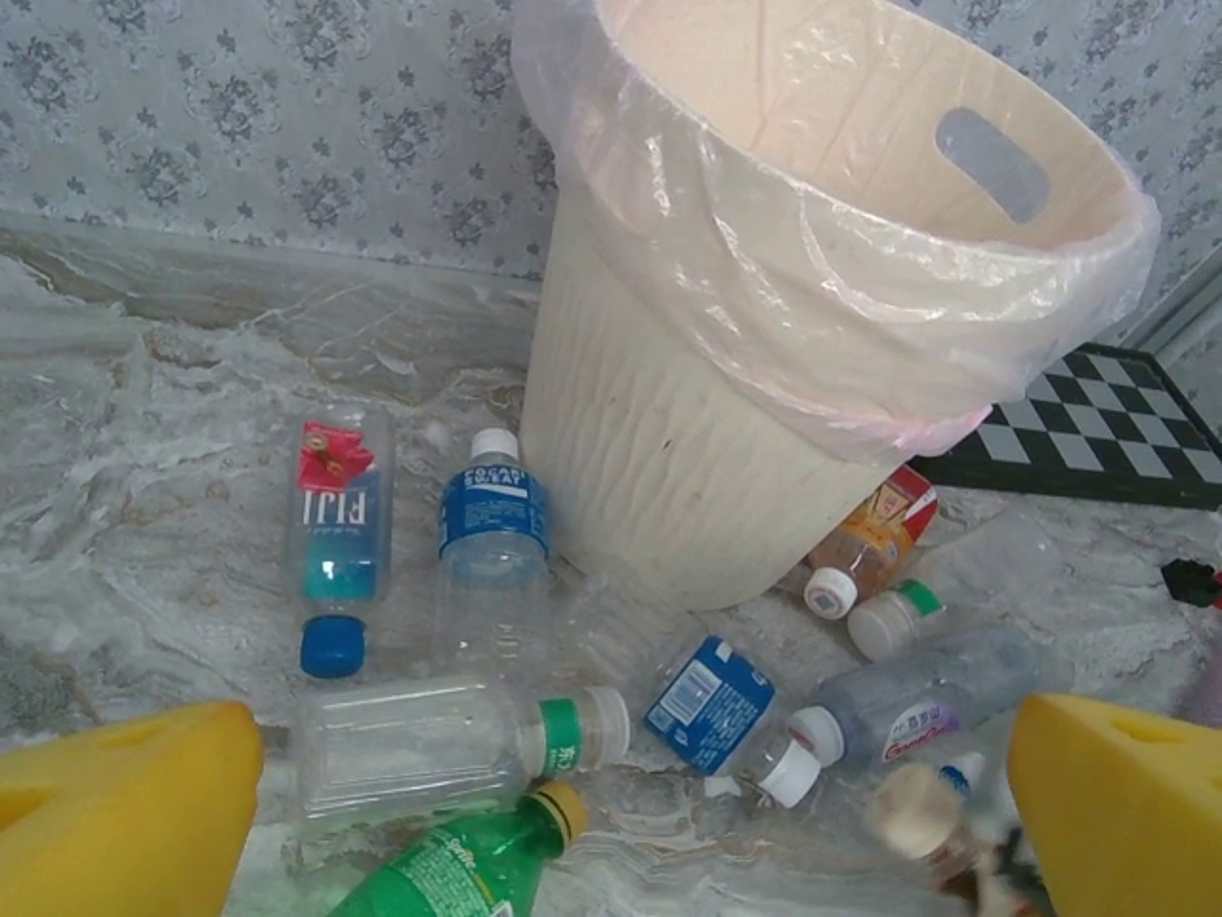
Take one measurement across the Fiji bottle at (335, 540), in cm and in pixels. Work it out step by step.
Actual size ~ 5.2 cm
Edges: (285, 538), (388, 543)
Size in the image = sqrt((388 - 285)**2 + (543 - 538)**2) = 103 px
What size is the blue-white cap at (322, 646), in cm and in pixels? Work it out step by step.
Actual size ~ 3.0 cm
Edges: (300, 646), (363, 646)
Size in the image = 363 - 300 = 63 px
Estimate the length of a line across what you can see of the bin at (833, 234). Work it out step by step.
Actual size ~ 27.5 cm
Edges: (541, 304), (1137, 304)
Size in the image = 1137 - 541 = 596 px
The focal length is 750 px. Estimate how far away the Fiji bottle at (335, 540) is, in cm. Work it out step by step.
Distance from the camera = focal length * actual size / size in the image = 750 * 5.2 / 103 = 37.9 cm
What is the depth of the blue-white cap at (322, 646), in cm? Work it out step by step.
Distance from the camera = focal length * actual size / size in the image = 750 * 3.0 / 63 = 35.7 cm
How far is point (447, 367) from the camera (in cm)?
56.3
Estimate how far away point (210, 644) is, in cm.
39.1
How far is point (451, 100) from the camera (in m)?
0.55
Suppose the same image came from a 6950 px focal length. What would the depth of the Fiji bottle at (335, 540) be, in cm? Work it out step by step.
Distance from the camera = focal length * actual size / size in the image = 6950 * 5.2 / 103 = 350.9 cm
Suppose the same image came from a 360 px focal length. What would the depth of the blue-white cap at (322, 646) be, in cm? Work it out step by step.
Distance from the camera = focal length * actual size / size in the image = 360 * 3.0 / 63 = 17.1 cm
